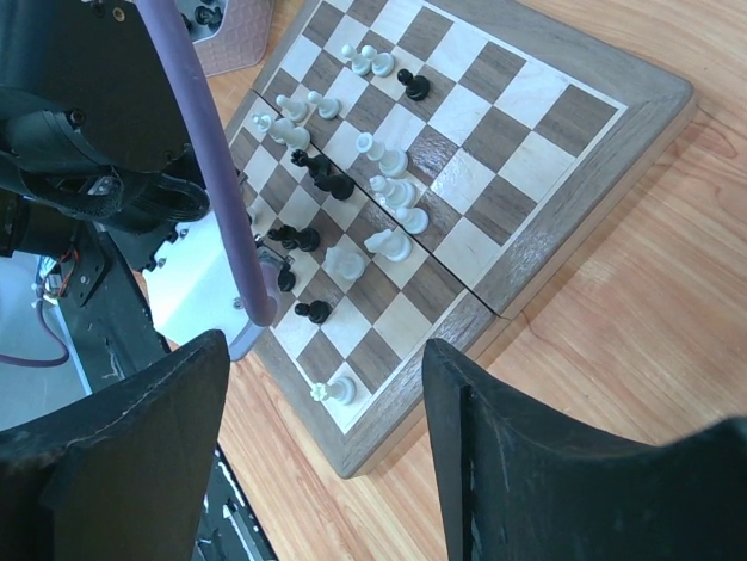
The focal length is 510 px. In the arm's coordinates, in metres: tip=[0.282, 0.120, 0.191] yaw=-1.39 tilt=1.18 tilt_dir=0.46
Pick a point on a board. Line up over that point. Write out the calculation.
Board: at (543, 124)
Spot straight below the gripper: (510, 369)
Gap right in the image ≈ 0.037 m
Gap up in the image ≈ 0.128 m
Image right, in the arm's axes = (cos(yaw), sin(yaw)) = (cos(-1.39), sin(-1.39)) = (0.180, -0.984)
Image up, in the arm's axes = (-sin(yaw), cos(yaw)) = (0.984, 0.180)
Move = gap right · image right + gap up · image up = 0.037 · (0.180, -0.984) + 0.128 · (0.984, 0.180) = (0.133, -0.013) m
New position = tip + move = (0.282, 0.120) + (0.133, -0.013) = (0.415, 0.107) m
Distance to move = √(0.133² + (-0.013)²) = 0.134 m
Lined up before moving (within 0.02 m)? 0.134 ≥ 0.02, so no
